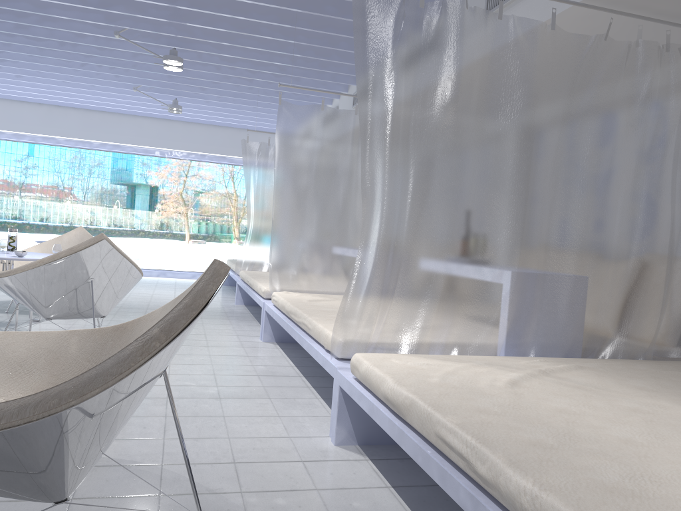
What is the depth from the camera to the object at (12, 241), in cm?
429.9
